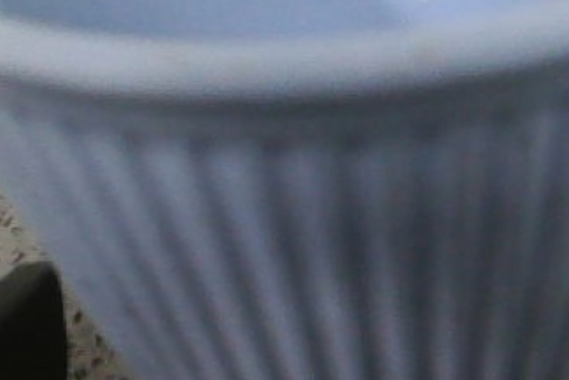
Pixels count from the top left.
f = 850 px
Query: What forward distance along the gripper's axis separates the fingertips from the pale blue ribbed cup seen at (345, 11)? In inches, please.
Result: 1.0 in
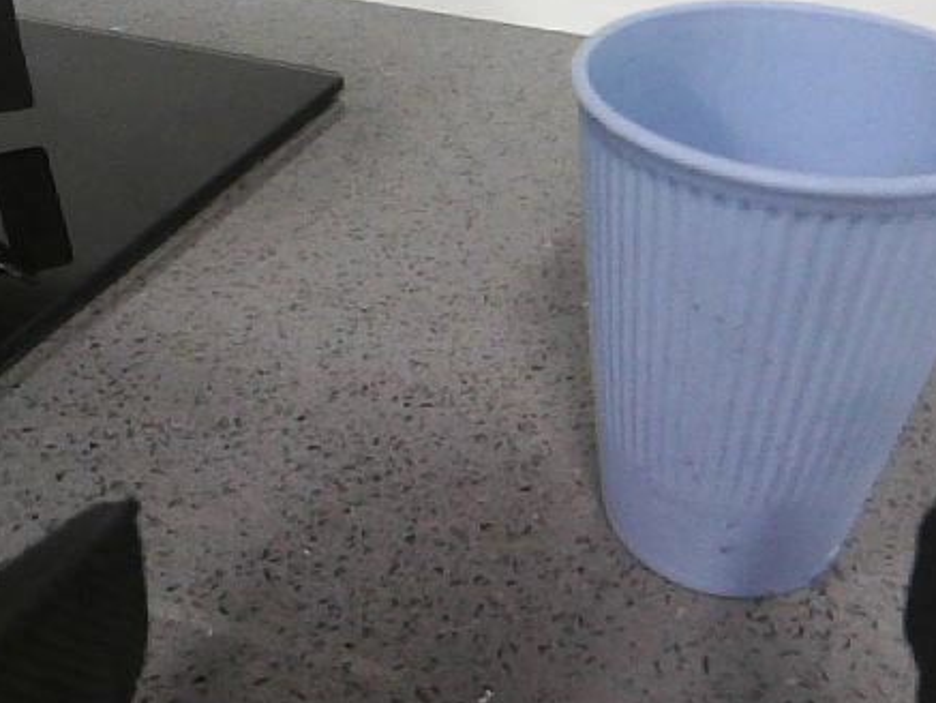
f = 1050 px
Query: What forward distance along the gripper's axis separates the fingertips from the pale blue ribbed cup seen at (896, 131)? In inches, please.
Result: 4.3 in
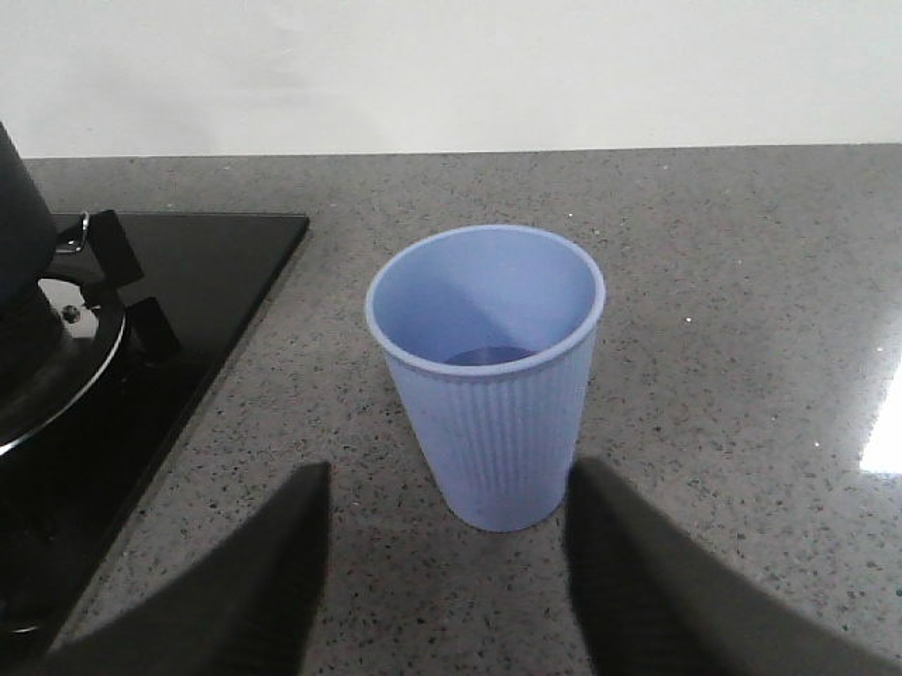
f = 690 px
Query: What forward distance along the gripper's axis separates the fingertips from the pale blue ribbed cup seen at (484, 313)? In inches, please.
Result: 6.7 in
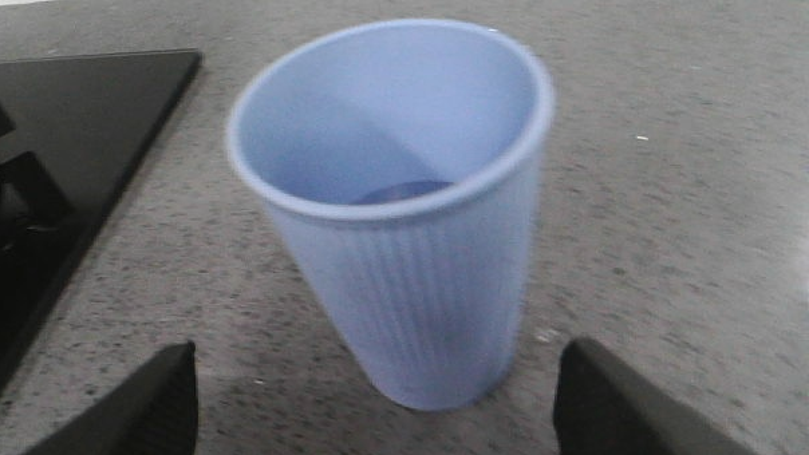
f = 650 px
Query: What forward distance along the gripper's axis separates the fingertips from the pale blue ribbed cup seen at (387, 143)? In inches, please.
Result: 4.4 in
